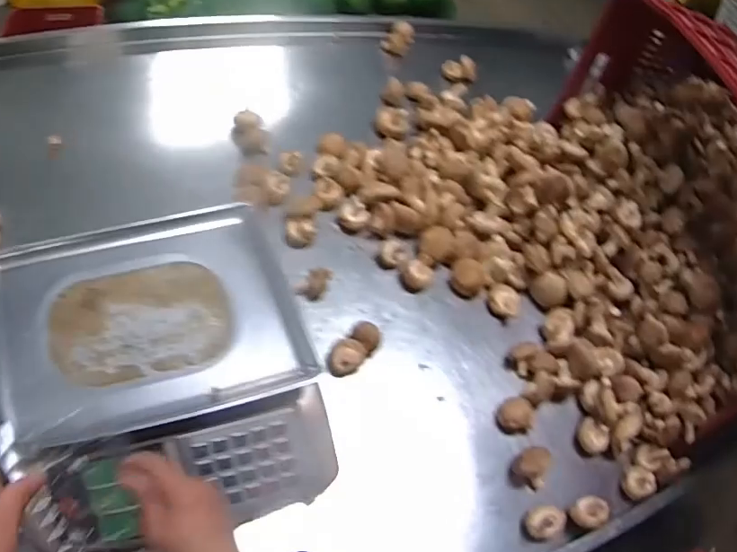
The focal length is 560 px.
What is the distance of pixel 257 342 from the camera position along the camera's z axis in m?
0.564

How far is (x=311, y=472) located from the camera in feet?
1.886

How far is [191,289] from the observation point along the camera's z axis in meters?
0.595

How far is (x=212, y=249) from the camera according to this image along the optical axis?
2.022ft

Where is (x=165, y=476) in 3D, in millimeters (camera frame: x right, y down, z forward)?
(-144, 152, 370)

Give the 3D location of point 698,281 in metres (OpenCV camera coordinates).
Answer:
(0.490, 0.018, 0.711)

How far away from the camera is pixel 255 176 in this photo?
32.06 inches

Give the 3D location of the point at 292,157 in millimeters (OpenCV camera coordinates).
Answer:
(-121, -190, 865)

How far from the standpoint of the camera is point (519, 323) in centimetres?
79.2

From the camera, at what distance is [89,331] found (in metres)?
0.524

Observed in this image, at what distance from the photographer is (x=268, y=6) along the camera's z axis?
1884mm

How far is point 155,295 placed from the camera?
58.5 centimetres
